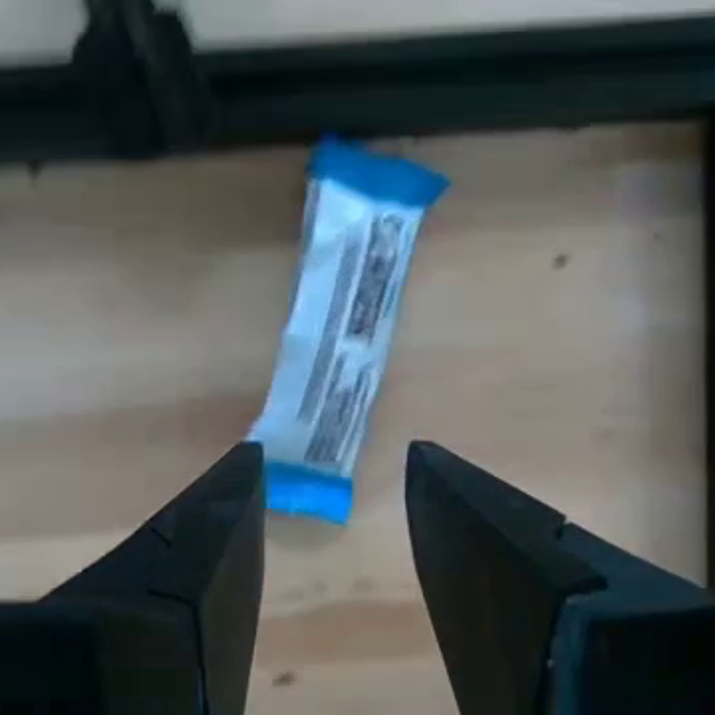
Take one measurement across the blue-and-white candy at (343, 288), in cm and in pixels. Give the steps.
Actual size ≈ 9.2 cm
Edge pixels: (278, 510), (383, 156)
Apparent size = √((383 − 278)² + (510 − 156)²) = 369 px
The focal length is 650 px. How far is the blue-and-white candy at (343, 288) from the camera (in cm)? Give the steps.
Distance = focal length × actual size ÷ apparent size = 650 × 9.2 ÷ 369 = 16.2 cm
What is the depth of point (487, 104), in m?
0.16
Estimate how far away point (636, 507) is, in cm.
18.1
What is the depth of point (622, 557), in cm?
6.7
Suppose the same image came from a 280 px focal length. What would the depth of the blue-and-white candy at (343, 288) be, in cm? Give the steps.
Distance = focal length × actual size ÷ apparent size = 280 × 9.2 ÷ 369 = 7.0 cm
